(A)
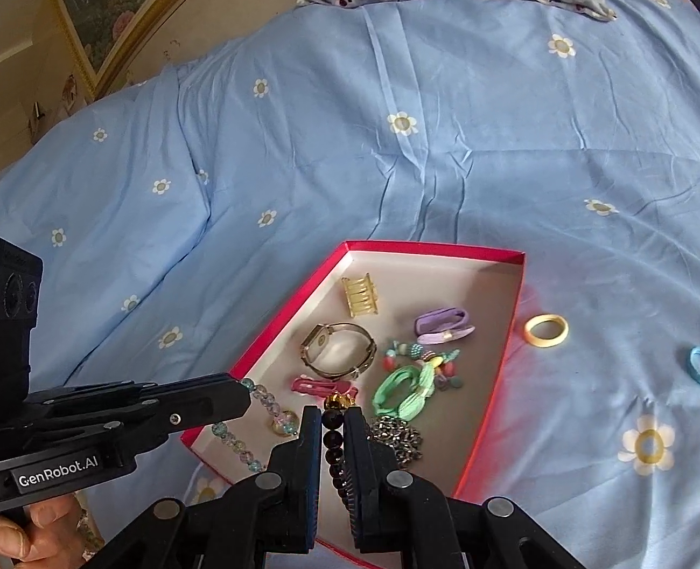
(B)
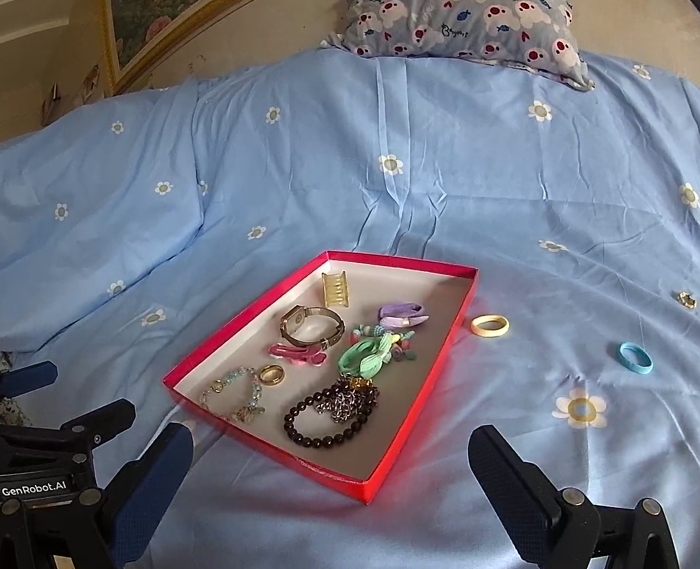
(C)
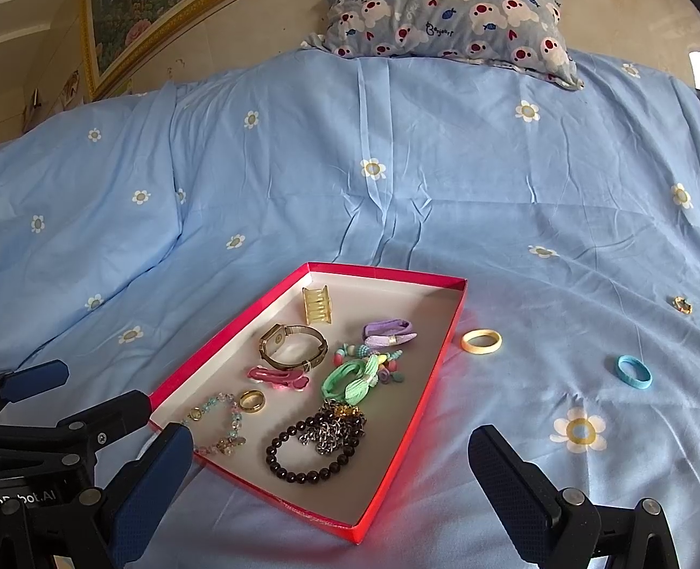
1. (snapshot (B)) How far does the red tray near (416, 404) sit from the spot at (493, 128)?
55.6 cm
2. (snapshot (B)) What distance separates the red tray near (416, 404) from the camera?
20.5 cm
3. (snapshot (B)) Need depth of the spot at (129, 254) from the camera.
65.5 cm
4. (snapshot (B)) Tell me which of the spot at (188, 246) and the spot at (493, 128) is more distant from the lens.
the spot at (188, 246)
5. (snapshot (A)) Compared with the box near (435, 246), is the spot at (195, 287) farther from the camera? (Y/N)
Y
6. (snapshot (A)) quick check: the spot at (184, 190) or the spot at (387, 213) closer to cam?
the spot at (387, 213)
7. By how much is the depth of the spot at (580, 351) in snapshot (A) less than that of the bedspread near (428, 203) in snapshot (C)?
34.9 cm
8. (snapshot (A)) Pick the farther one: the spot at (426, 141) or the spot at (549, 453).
the spot at (426, 141)
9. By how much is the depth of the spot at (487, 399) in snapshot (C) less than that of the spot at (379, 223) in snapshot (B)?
37.5 cm
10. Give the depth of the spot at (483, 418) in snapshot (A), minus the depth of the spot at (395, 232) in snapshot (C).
-39.1 cm
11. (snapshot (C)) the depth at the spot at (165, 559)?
12.7 cm
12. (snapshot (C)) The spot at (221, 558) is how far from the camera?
13.1 cm
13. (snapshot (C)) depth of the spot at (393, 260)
48.8 cm
